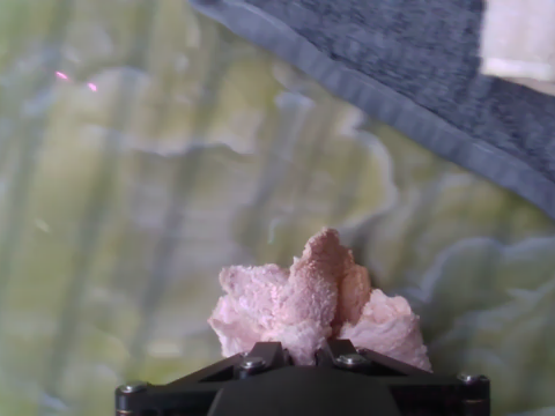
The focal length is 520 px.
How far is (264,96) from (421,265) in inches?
4.52

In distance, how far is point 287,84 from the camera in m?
0.254

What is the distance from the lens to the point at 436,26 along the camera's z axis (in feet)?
0.777

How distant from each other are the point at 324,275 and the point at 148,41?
148mm

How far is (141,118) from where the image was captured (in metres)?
0.264

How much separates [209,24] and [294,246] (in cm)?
11.6

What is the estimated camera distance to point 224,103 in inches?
10.19

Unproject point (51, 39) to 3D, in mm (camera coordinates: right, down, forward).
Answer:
(-110, -82, 264)

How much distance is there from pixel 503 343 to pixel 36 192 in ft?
0.817

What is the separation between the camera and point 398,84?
0.242m

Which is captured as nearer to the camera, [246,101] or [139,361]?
[246,101]

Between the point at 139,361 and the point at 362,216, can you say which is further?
the point at 139,361

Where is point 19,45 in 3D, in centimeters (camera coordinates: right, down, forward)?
(-12.6, -8.0, 26.6)

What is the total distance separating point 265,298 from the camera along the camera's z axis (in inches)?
7.89

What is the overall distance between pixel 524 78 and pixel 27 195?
9.70 inches

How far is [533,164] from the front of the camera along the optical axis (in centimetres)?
24.0

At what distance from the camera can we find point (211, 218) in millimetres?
267

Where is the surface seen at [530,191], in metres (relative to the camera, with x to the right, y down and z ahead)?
(0.121, -0.008, 0.243)

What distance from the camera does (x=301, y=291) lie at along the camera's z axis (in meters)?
0.187

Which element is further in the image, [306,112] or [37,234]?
[37,234]

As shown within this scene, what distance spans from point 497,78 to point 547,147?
0.132 ft
